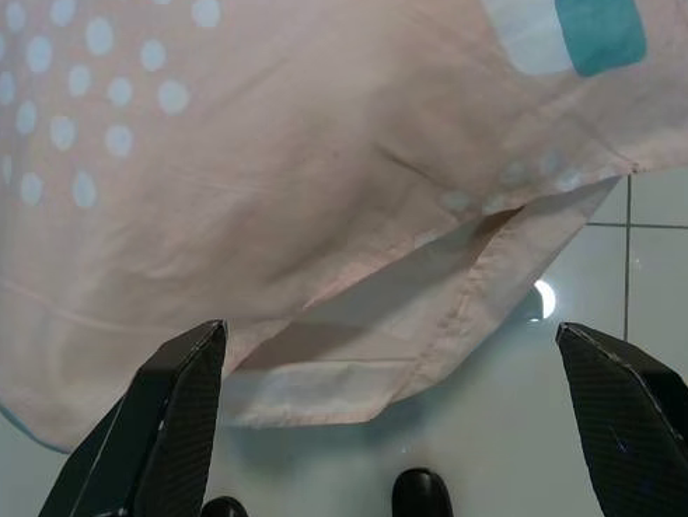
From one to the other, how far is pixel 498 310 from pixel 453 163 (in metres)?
0.13

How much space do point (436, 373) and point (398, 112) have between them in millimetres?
194

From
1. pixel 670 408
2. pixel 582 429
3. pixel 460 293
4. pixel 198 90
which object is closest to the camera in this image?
pixel 670 408

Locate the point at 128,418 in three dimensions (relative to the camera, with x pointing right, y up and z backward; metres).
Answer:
(-0.030, -0.022, -0.079)

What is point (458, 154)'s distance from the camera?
284mm

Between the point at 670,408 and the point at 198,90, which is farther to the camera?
the point at 198,90

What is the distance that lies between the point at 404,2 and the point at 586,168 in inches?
5.33

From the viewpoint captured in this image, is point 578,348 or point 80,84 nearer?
point 578,348

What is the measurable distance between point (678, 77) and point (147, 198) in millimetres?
269

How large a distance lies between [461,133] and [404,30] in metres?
0.06

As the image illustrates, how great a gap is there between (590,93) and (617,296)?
1.517 feet

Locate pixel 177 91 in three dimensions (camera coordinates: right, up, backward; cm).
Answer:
(-7.4, 7.4, -25.6)

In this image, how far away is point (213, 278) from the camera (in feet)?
0.88

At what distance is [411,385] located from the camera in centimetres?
39.2

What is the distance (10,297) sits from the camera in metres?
0.27

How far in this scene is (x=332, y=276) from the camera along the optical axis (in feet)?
0.99

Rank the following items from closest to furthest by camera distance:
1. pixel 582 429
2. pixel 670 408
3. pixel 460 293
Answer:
1. pixel 670 408
2. pixel 582 429
3. pixel 460 293

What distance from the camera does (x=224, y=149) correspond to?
25.6cm

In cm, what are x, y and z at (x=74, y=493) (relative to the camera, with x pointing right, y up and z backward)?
(-3.3, -2.9, -6.9)

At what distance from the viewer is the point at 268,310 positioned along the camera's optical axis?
0.957ft

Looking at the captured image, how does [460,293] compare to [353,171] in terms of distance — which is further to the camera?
[460,293]

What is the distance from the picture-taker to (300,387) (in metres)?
0.38

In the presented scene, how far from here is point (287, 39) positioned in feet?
0.84
